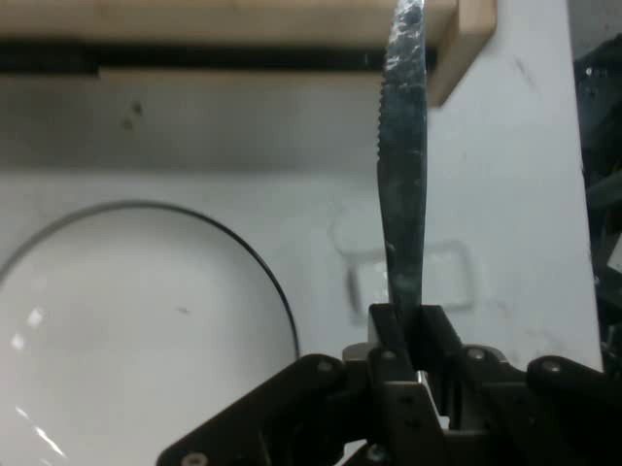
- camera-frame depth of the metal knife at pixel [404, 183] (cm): 17.7
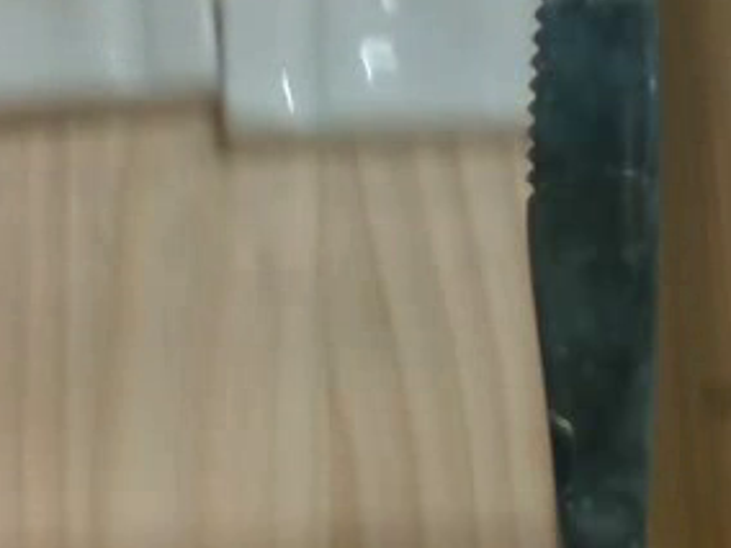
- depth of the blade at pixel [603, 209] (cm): 17.9
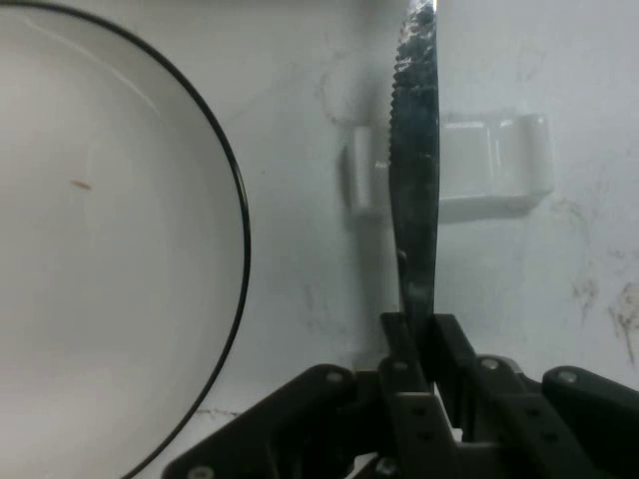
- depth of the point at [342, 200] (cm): 23.4
